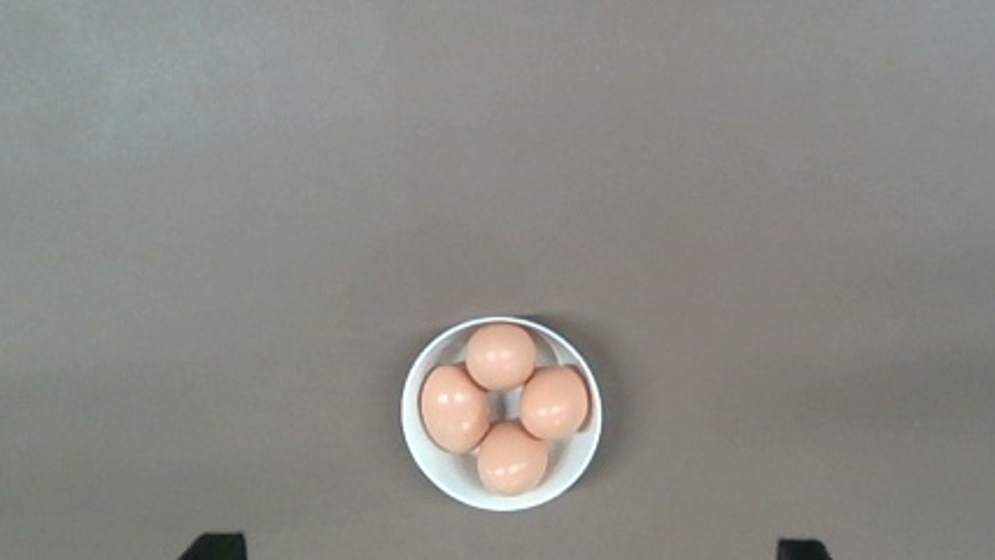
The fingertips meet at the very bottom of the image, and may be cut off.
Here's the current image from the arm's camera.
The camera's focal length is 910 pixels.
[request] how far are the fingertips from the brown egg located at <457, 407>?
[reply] 14.8 in
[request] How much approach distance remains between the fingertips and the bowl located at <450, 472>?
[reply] 14.6 in
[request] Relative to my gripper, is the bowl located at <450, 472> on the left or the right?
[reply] left
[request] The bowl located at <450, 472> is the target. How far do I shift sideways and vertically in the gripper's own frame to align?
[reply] left 2.5 in; down 5.1 in
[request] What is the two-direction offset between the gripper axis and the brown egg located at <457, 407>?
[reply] left 2.2 in; down 3.4 in
